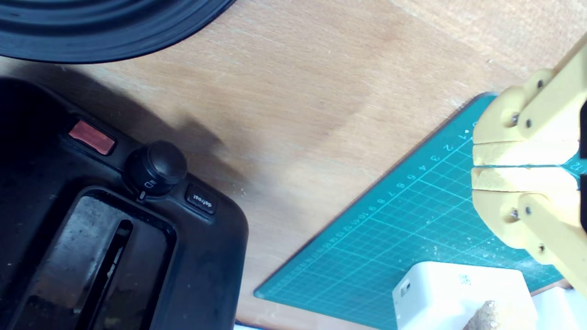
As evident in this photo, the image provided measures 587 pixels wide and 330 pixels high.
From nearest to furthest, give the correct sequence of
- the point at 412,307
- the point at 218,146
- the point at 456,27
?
the point at 456,27 < the point at 218,146 < the point at 412,307

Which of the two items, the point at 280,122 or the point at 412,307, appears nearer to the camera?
the point at 280,122

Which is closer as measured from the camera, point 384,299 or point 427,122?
point 427,122

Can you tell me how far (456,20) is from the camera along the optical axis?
205 millimetres

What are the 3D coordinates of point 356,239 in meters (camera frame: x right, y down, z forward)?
(0.081, 0.076, 0.387)

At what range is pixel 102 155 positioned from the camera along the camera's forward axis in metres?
0.22

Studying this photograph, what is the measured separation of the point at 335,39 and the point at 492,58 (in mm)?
101

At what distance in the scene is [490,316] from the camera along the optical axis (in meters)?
0.34

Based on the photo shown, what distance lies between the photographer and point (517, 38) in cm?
21.1

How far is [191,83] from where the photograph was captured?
249 mm

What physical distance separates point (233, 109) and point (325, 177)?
0.353ft

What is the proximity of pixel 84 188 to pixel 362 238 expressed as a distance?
0.922ft

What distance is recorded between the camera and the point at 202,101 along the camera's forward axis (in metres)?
0.26

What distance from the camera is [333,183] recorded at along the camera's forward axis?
32.2 centimetres

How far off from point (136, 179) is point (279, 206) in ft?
0.53

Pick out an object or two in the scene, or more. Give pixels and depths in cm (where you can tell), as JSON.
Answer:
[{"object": "bread", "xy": [483, 317]}, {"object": "box", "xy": [459, 293], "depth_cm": 38.4}]

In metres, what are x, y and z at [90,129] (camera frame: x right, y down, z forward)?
(-0.124, -0.027, 0.222)

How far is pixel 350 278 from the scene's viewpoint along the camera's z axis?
0.46 m
